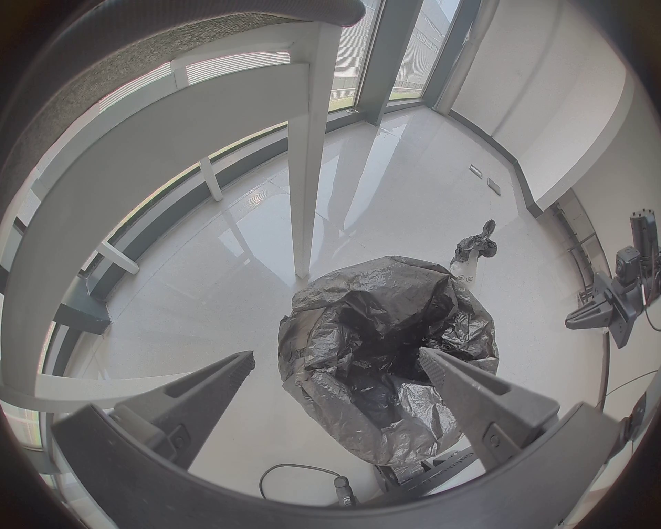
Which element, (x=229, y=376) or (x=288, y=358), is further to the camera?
(x=288, y=358)

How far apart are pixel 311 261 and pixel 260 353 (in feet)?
0.816

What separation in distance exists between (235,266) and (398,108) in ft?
5.520

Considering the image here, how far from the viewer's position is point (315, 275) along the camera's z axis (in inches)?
17.51

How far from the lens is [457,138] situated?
3.881 ft

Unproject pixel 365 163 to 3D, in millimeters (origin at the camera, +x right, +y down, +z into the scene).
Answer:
(144, -426, 676)

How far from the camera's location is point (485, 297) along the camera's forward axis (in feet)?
1.630

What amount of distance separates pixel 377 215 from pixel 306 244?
346 mm

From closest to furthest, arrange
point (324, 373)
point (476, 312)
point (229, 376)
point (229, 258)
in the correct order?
1. point (229, 376)
2. point (324, 373)
3. point (476, 312)
4. point (229, 258)

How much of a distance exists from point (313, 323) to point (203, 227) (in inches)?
18.57

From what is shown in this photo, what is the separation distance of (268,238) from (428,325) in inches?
16.35

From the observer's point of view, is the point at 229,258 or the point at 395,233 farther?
the point at 395,233

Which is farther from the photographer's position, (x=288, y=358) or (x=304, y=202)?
(x=304, y=202)

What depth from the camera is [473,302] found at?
0.184 m

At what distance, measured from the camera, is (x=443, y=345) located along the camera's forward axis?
0.195m

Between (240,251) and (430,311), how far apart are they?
436mm

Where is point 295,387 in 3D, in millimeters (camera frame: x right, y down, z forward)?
(-33, 115, 146)

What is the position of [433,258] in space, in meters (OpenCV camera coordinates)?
(0.331, -0.022, 0.525)

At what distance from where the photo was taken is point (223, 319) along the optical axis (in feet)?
1.173

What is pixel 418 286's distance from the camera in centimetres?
17.1

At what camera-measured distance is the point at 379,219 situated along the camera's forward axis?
21.76 inches

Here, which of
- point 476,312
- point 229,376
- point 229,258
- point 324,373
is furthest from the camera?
point 229,258

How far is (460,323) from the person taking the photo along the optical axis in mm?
189
